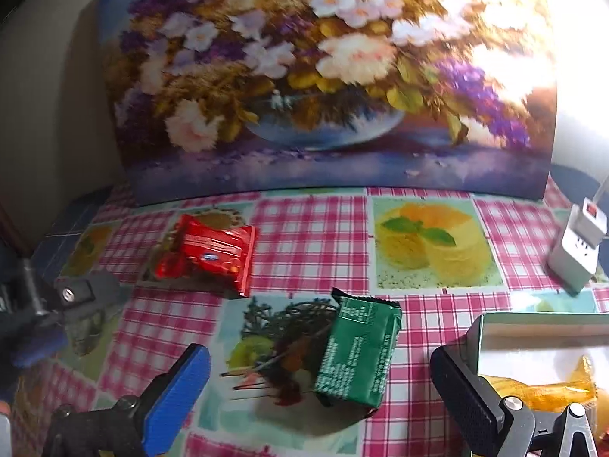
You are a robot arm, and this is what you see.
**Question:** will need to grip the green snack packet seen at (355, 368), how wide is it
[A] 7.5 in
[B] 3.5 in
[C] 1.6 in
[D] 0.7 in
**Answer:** C

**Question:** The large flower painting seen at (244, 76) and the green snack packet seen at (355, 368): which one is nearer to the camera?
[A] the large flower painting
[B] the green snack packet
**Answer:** B

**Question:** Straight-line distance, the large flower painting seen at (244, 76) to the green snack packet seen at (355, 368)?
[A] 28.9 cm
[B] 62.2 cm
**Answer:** A

